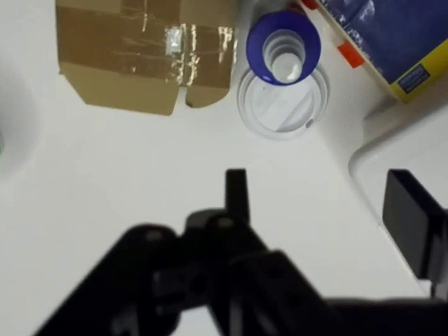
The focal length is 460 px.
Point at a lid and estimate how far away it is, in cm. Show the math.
Pixel: (281, 110)
Edges: (238, 106), (326, 102)
Apparent span = sqrt((326 - 238)^2 + (106 - 102)^2) = 88 px
Real span: about 8.7 cm
Depth = focal length * real span / apparent span = 460 * 8.7 / 88 = 45.5 cm
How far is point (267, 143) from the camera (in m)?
0.483
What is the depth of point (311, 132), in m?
0.475
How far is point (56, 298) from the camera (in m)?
0.592
